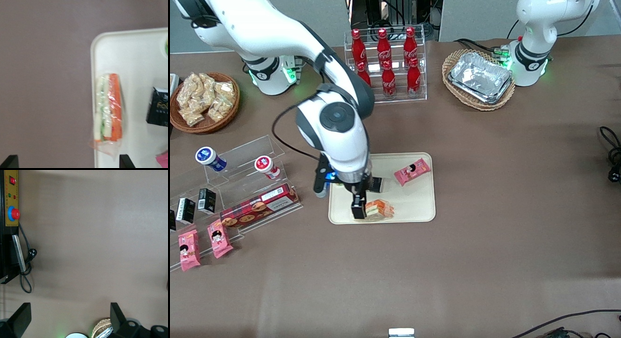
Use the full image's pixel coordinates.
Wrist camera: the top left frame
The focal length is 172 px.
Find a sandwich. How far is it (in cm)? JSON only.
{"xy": [108, 110], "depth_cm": 36.6}
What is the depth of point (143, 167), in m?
0.39
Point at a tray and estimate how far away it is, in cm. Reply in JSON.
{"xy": [137, 47], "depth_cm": 34.8}
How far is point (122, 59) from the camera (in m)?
0.36
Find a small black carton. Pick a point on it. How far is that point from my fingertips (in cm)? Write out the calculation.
Where the fingertips would meet: at (70, 156), depth ~ 15.5 cm
Small black carton: at (165, 107), depth ~ 32.9 cm
Ahead = object depth - fingertip depth = 32.9 - 15.5 = 17.4 cm
Right of the fingertips ~ 17.1 cm
Down from the fingertips ~ -3.5 cm
Total distance = sqrt(ahead**2 + right**2 + down**2) = sqrt(17.4**2 + 17.1**2 + (-3.5)**2) = 24.6 cm
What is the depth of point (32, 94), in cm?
41.2
